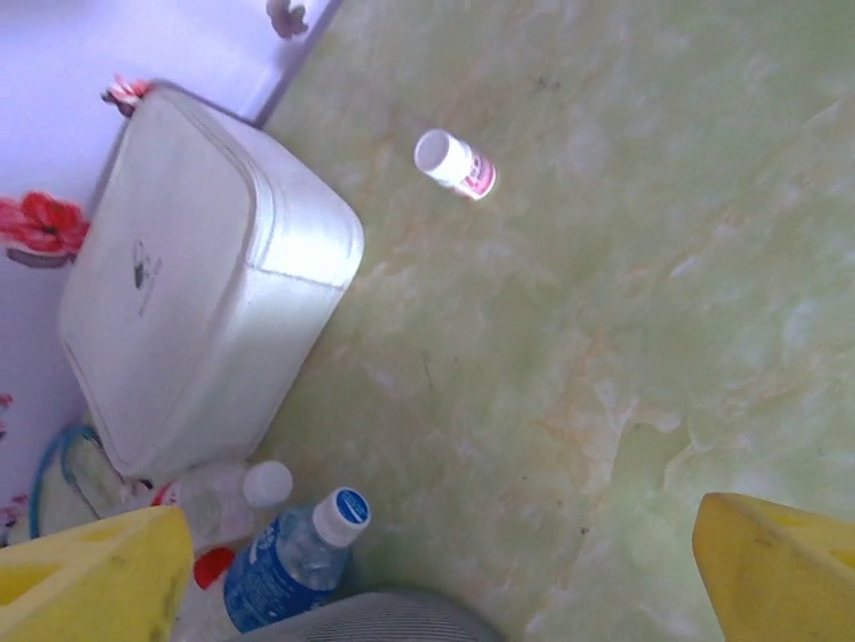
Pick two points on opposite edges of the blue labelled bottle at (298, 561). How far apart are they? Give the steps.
Physical size ≈ 6.1 cm
Opposite edges: (266, 529), (330, 593)
Size in the image = √((330 - 266)² + (593 - 529)²) = 91 px
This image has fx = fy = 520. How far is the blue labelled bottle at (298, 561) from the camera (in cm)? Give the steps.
Depth = focal length × physical size / size in the image = 520 × 6.1 / 91 = 34.9 cm
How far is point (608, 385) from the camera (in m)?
0.272
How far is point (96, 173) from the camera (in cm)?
46.7
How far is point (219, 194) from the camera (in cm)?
34.6
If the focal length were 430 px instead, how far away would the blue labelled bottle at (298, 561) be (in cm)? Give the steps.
Depth = focal length × physical size / size in the image = 430 × 6.1 / 91 = 28.8 cm
